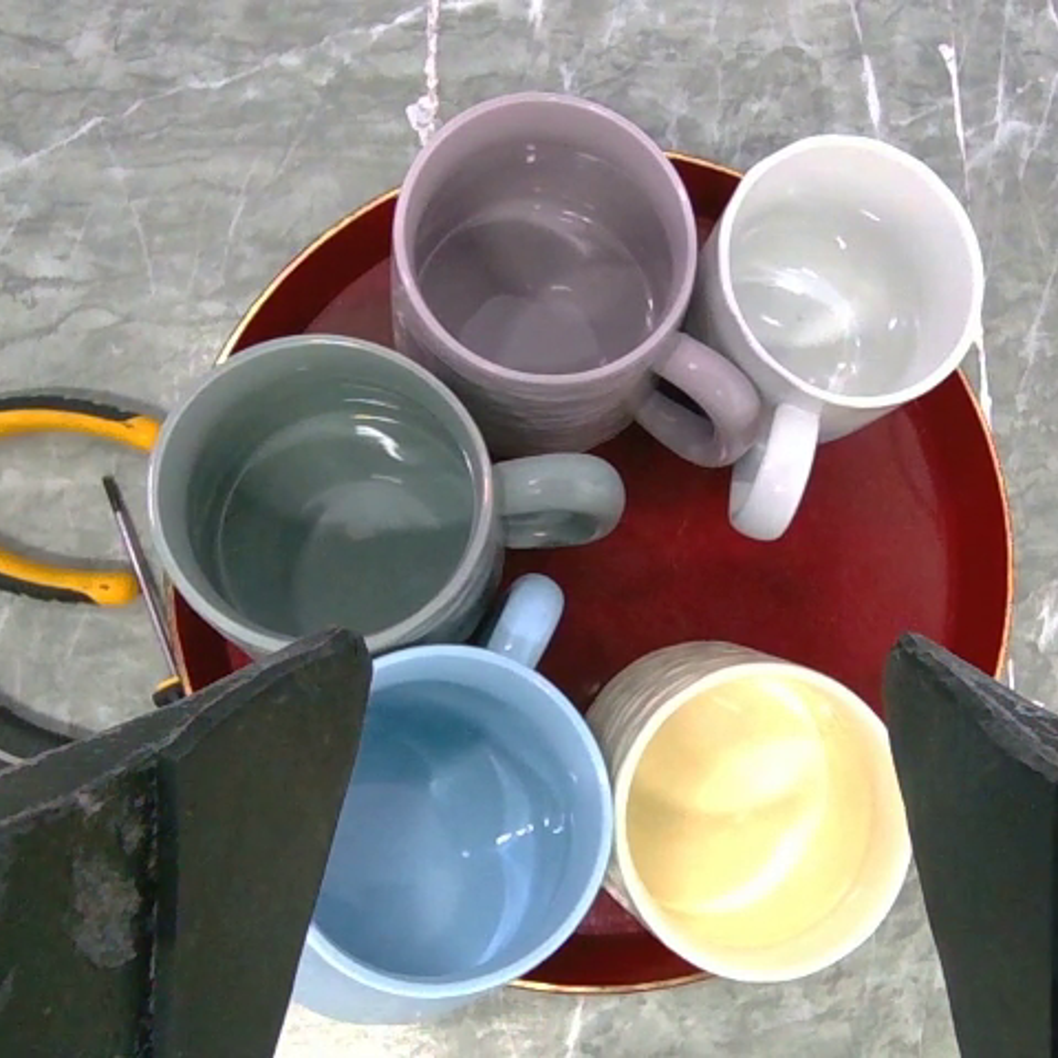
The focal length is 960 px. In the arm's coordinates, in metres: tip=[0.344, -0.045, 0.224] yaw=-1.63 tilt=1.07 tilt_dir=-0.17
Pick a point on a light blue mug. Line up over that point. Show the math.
Light blue mug: pixel (470, 849)
Going straight down, the gripper lands at: (547, 669)
Gap right in the picture ≈ -0.020 m
Gap up in the picture ≈ -0.060 m
Picture right, in the arm's axes = (cos(yaw), sin(yaw)) = (cos(-1.63), sin(-1.63)) = (-0.059, -0.998)
Picture up, in the arm's axes = (-sin(yaw), cos(yaw)) = (0.998, -0.059)
Move = gap right * picture right + gap up * picture up = -0.020 * (-0.059, -0.998) + (-0.060) * (0.998, -0.059) = (-0.059, 0.024) m
Target = tip + move = (0.344, -0.045) + (-0.059, 0.024) = (0.285, -0.021) m
Length of the move = sqrt((-0.059)^2 + 0.024^2) = 0.064 m
Lined up before moving (within 0.02 m)? 0.064 >= 0.02, so no
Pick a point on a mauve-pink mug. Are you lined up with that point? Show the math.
Mauve-pink mug: pixel (547, 241)
Going straight down, the gripper lands at: (547, 669)
Gap right in the picture ≈ -0.001 m
Gap up in the picture ≈ 0.159 m
Picture right, in the arm's axes = (cos(yaw), sin(yaw)) = (cos(-1.63), sin(-1.63)) = (-0.059, -0.998)
Picture up, in the arm's axes = (-sin(yaw), cos(yaw)) = (0.998, -0.059)
Move = gap right * picture right + gap up * picture up = -0.001 * (-0.059, -0.998) + 0.159 * (0.998, -0.059) = (0.159, -0.008) m
Target = tip + move = (0.344, -0.045) + (0.159, -0.008) = (0.503, -0.053) m
Length of the move = sqrt(0.159^2 + (-0.008)^2) = 0.159 m
Lined up (within 0.02 m)? 0.159 >= 0.02, so no
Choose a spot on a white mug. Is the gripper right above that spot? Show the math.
White mug: pixel (838, 285)
Going straight down, the gripper lands at: (547, 669)
Gap right in the picture ≈ 0.108 m
Gap up in the picture ≈ 0.146 m
Picture right, in the arm's axes = (cos(yaw), sin(yaw)) = (cos(-1.63), sin(-1.63)) = (-0.059, -0.998)
Picture up, in the arm's axes = (-sin(yaw), cos(yaw)) = (0.998, -0.059)
Move = gap right * picture right + gap up * picture up = 0.108 * (-0.059, -0.998) + 0.146 * (0.998, -0.059) = (0.139, -0.116) m
Target = tip + move = (0.344, -0.045) + (0.139, -0.116) = (0.483, -0.161) m
Length of the move = sqrt(0.139^2 + (-0.116)^2) = 0.181 m
Lined up (within 0.02 m)? 0.181 >= 0.02, so no
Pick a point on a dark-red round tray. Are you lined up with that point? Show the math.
Dark-red round tray: pixel (884, 567)
Going straight down, the gripper lands at: (547, 669)
Gap right in the picture ≈ 0.137 m
Gap up in the picture ≈ 0.043 m
Picture right, in the arm's axes = (cos(yaw), sin(yaw)) = (cos(-1.63), sin(-1.63)) = (-0.059, -0.998)
Picture up, in the arm's axes = (-sin(yaw), cos(yaw)) = (0.998, -0.059)
Move = gap right * picture right + gap up * picture up = 0.137 * (-0.059, -0.998) + 0.043 * (0.998, -0.059) = (0.035, -0.139) m
Target = tip + move = (0.344, -0.045) + (0.035, -0.139) = (0.379, -0.184) m
Length of the move = sqrt(0.035^2 + (-0.139)^2) = 0.143 m
Lined up (within 0.02 m)? 0.143 >= 0.02, so no
